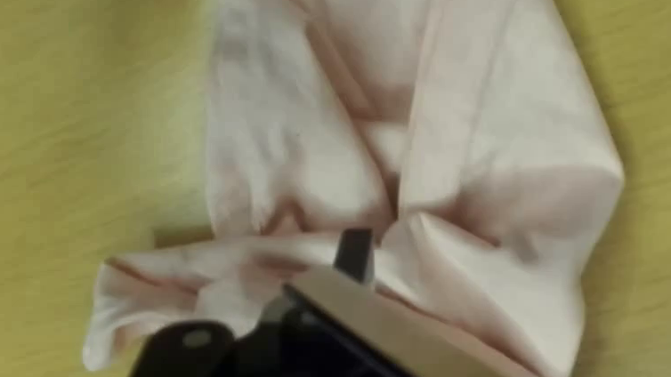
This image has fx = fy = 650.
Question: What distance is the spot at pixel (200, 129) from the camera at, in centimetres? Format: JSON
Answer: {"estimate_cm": 25.4}

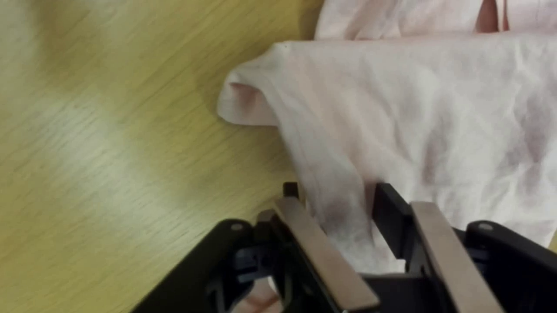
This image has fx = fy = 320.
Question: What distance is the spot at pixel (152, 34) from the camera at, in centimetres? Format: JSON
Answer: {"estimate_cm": 15.3}

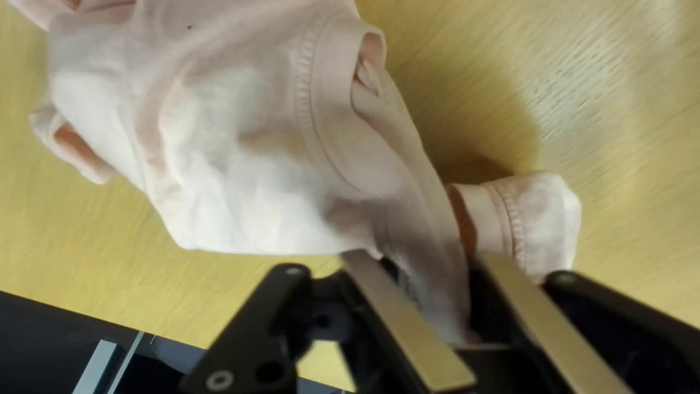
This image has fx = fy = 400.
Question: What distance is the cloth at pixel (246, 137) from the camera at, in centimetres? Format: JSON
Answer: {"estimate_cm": 13.7}

